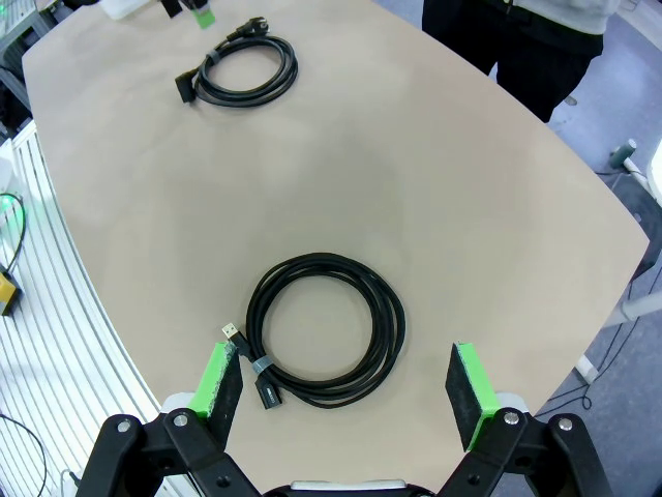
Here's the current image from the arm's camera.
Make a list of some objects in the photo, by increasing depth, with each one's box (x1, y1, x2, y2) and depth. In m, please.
1. coiled black power cable: [223, 253, 405, 409], 0.368 m
2. coiled black power cable: [176, 18, 298, 108], 0.486 m

